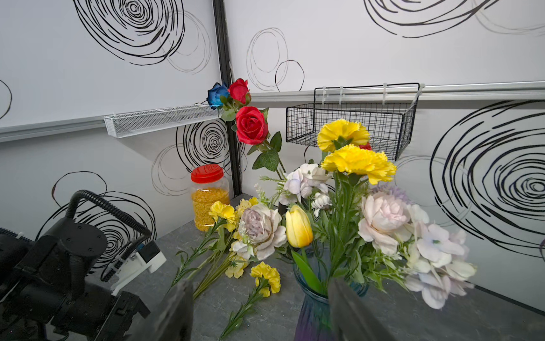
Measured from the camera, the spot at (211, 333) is 0.440 metres away.
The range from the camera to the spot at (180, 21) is 0.722 metres.
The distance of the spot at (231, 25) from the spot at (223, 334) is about 0.929 metres.
